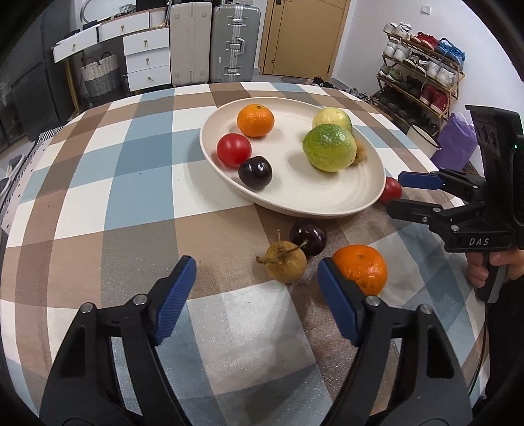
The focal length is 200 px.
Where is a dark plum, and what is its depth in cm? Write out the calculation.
Location: (308, 238)
Edges: (295, 224), (323, 250)
Size in pixels = √((323 - 295)² + (250 - 224)²) = 38 px
True size ≈ 3.0 cm
Depth = focal length · true size / size in pixels = 200 · 3.0 / 38 = 15.8 cm
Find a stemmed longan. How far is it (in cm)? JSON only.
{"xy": [284, 264], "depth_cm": 13.3}
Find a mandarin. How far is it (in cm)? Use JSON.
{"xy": [362, 269], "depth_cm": 12.0}
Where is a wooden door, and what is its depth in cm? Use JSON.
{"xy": [305, 36], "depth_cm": 166.0}
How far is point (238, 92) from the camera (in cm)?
34.9
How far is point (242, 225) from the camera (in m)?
0.17
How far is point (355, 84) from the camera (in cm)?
191.4
